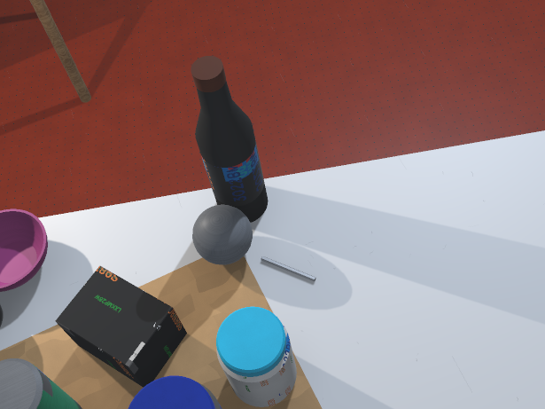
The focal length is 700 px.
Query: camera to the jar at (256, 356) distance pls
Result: 619 mm
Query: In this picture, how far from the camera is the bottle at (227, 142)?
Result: 692 mm
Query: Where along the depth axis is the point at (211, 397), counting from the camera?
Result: 623 mm
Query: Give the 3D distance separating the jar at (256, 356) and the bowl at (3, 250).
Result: 379 mm
